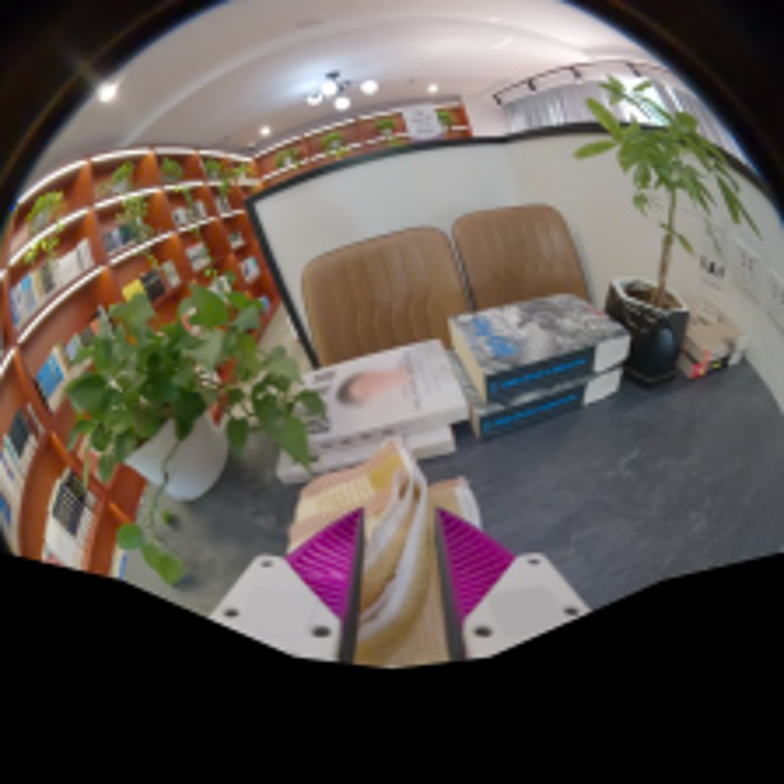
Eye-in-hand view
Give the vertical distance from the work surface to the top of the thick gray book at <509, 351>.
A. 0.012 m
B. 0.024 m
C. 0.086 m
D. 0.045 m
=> C.
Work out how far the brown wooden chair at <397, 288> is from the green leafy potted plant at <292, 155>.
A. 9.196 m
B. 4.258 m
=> B.
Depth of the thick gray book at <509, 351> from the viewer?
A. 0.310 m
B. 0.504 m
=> A.
